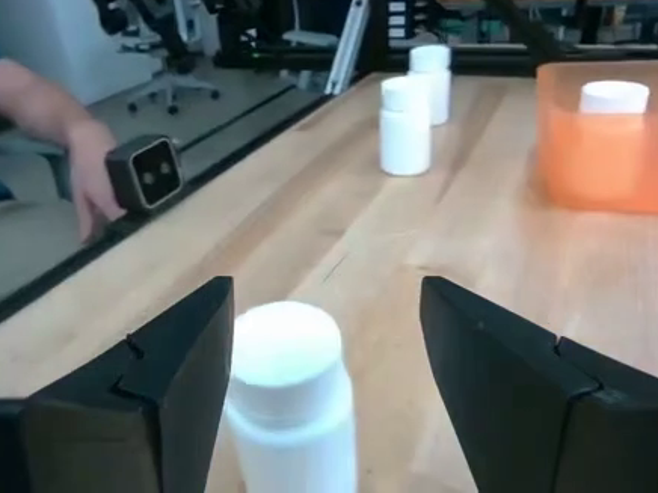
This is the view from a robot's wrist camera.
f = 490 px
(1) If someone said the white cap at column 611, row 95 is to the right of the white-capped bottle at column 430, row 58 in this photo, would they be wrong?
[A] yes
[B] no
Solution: [B] no
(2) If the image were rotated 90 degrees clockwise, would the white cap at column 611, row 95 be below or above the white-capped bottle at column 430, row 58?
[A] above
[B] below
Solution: [B] below
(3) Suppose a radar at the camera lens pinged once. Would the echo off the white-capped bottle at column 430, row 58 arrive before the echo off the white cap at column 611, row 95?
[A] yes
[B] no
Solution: [B] no
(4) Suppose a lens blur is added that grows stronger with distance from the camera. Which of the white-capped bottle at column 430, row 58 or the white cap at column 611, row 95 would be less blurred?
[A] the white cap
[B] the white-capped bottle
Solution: [A] the white cap
